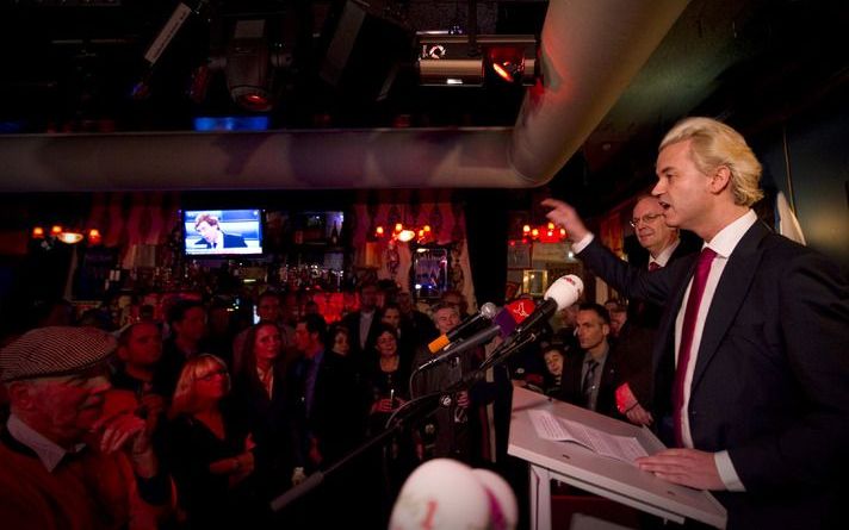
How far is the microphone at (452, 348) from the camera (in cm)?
138.2
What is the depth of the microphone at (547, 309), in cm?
144.0
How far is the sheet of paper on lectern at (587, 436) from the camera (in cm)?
121.1
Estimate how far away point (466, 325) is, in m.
1.496
